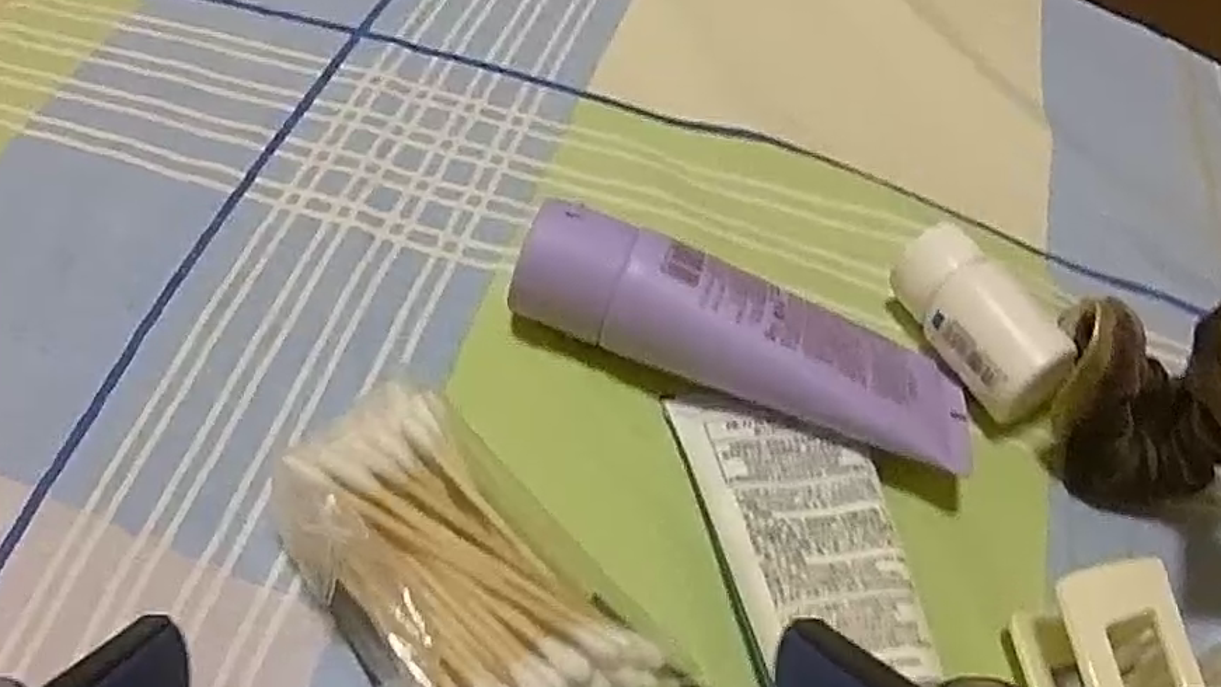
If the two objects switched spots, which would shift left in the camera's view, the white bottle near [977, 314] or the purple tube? the white bottle
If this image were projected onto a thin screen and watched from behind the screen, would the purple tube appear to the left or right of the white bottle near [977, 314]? right
